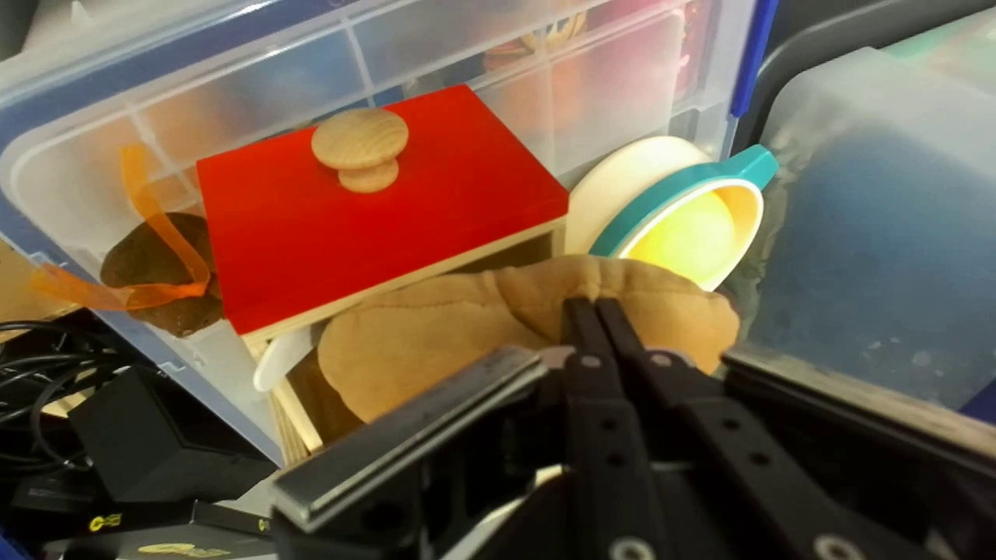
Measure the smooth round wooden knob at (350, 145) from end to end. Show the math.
Actual span: about 3.0 cm
Edge pixels: (313, 134), (394, 158)
Span in the image = sqrt((394 - 313)^2 + (158 - 134)^2) = 84 px
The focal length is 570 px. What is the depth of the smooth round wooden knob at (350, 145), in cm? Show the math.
Distance = focal length * actual span / span in the image = 570 * 3.0 / 84 = 20.4 cm
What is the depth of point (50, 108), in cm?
19.4
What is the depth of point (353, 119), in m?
0.193
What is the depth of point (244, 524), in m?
0.525
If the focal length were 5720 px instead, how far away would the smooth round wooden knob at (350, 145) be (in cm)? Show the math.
Distance = focal length * actual span / span in the image = 5720 * 3.0 / 84 = 204.3 cm
